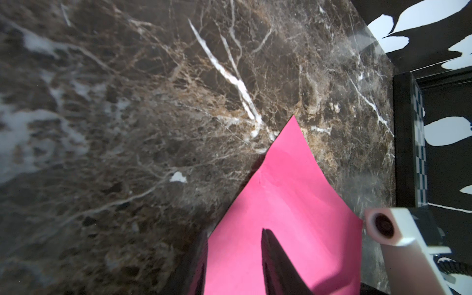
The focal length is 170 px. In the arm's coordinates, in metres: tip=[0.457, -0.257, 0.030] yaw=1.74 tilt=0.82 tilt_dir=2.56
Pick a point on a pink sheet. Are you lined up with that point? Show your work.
Pink sheet: pixel (287, 201)
Where the gripper would land if lowered straight down: (222, 230)
Gap right in the picture ≈ 0.058 m
Gap up in the picture ≈ 0.009 m
Picture right, in the arm's axes = (cos(yaw), sin(yaw)) = (cos(1.74), sin(1.74)) = (-0.168, 0.986)
Picture up, in the arm's axes = (-sin(yaw), cos(yaw)) = (-0.986, -0.168)
Move = gap right × picture right + gap up × picture up = 0.058 × (-0.168, 0.986) + 0.009 × (-0.986, -0.168) = (-0.019, 0.056) m
Goal = tip + move = (0.457, -0.257) + (-0.019, 0.056) = (0.438, -0.201) m
Distance to move = √((-0.019)² + 0.056²) = 0.059 m
Lined up (within 0.02 m)? 0.059 ≥ 0.02, so no
